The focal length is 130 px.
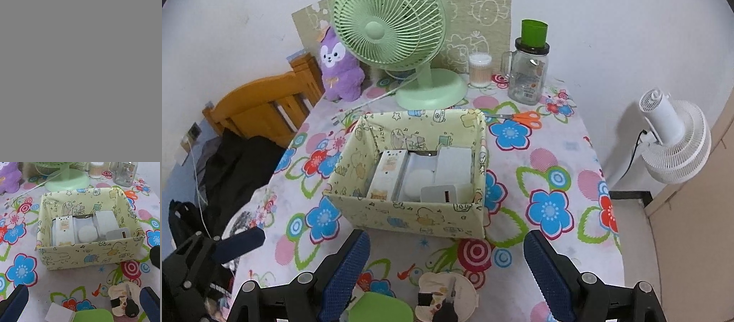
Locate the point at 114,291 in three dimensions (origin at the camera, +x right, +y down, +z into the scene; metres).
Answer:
(0.074, 0.106, 0.265)

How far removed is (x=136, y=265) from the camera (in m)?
0.308

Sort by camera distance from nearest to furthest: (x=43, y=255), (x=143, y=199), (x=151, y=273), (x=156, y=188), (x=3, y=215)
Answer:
(x=43, y=255) < (x=151, y=273) < (x=3, y=215) < (x=143, y=199) < (x=156, y=188)

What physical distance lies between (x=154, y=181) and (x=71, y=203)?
0.616 meters

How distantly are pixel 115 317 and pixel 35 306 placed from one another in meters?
0.171

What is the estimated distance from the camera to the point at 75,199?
1.041ft

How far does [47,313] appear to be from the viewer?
0.733 ft

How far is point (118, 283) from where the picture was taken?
0.285 m

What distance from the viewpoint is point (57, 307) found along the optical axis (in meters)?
0.229

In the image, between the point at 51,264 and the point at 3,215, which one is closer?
the point at 51,264

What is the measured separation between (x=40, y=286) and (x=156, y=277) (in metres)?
0.281

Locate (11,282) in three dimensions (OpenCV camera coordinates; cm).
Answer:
(-16.4, 9.4, 27.9)

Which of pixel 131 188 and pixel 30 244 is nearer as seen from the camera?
pixel 30 244

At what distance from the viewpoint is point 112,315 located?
0.782 feet

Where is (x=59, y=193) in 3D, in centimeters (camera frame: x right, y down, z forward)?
(-4.8, -11.6, 30.1)

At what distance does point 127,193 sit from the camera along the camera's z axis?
468mm

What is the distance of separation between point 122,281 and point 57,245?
0.171 meters

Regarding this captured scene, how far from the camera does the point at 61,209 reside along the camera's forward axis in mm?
337

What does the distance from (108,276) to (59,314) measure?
13.8 centimetres

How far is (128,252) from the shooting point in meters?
0.261

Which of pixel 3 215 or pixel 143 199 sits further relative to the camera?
pixel 143 199

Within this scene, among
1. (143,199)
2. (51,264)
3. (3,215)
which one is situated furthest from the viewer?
(143,199)

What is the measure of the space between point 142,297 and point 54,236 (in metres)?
0.269
